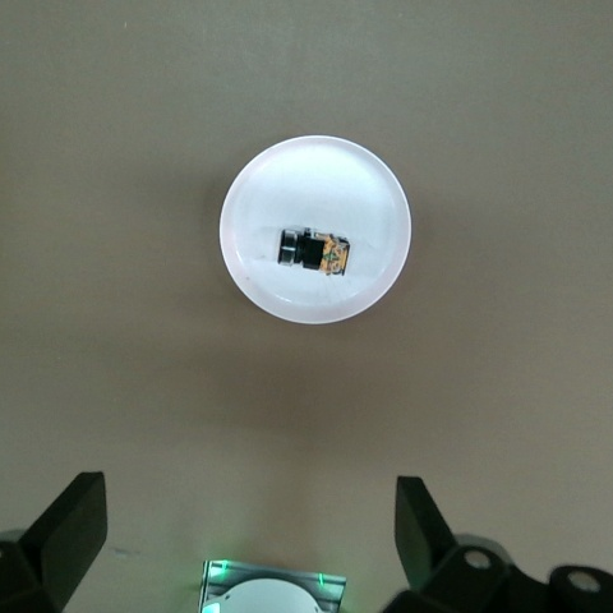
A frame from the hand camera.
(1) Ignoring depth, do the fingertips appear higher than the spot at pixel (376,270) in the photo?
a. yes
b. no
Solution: b.
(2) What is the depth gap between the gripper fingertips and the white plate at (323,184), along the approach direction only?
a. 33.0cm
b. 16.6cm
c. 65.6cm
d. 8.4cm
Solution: a.
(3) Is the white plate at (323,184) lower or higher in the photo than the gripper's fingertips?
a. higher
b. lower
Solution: a.
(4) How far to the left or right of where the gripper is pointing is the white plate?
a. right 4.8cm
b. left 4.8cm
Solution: a.
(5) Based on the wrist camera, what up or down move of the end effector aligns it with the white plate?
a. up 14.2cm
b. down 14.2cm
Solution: a.
